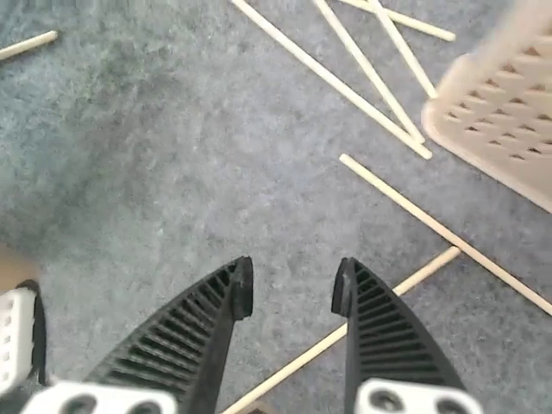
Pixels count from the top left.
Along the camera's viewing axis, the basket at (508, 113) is 20.4 centimeters out.
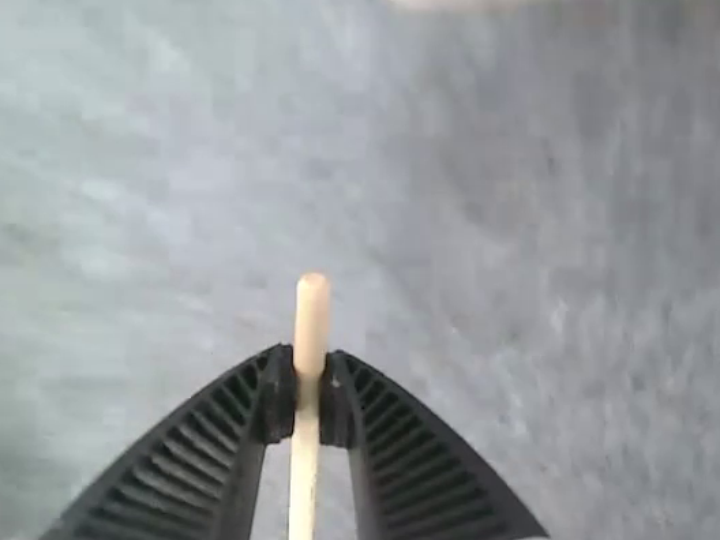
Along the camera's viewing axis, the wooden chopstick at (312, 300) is 13.2 centimeters out.
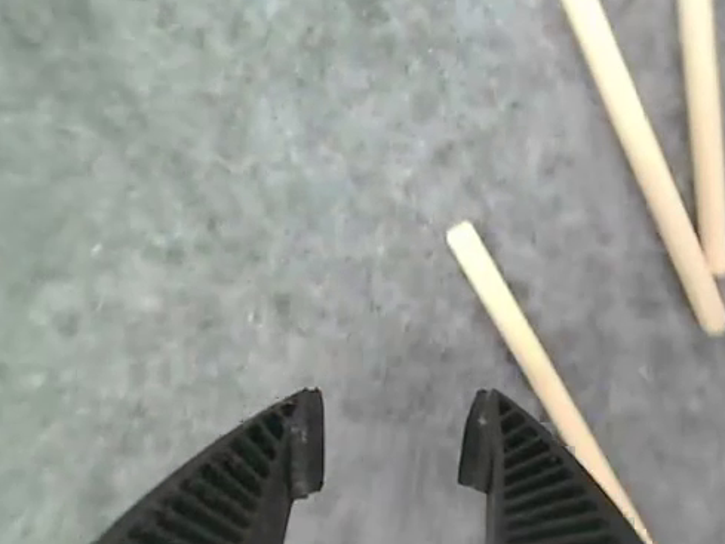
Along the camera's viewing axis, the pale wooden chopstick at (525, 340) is 13.7 centimeters out.
